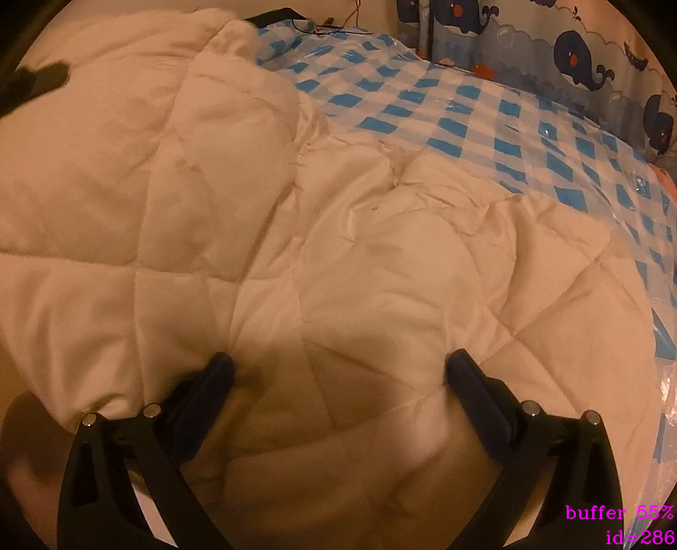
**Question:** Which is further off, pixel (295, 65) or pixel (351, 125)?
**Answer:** Pixel (295, 65).

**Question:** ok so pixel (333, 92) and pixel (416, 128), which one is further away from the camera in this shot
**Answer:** Pixel (333, 92).

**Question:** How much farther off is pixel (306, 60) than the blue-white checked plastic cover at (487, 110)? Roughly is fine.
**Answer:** 0.07 metres.

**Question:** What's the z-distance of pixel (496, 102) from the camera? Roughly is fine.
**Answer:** 0.43 metres.

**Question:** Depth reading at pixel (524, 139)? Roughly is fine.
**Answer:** 0.37 metres.

